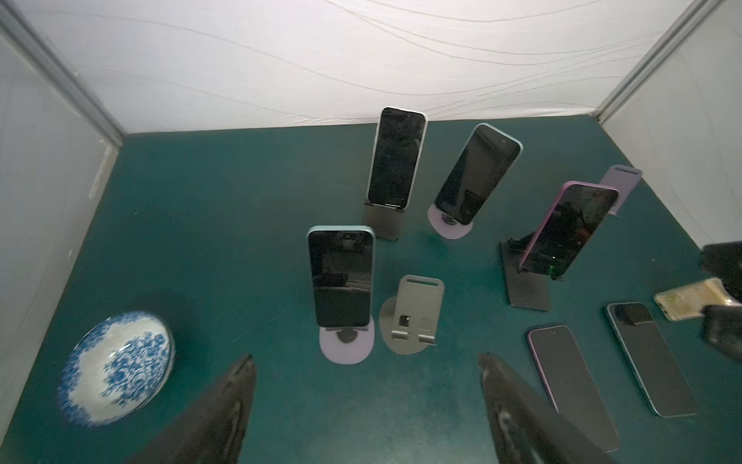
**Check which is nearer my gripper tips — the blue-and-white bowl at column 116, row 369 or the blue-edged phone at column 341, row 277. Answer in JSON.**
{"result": "blue-edged phone"}

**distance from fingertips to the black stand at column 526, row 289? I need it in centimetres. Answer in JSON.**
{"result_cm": 44.5}

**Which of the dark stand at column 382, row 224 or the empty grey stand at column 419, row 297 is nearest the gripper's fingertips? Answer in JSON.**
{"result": "empty grey stand"}

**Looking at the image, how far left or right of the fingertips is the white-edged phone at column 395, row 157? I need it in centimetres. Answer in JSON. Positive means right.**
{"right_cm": 5.1}

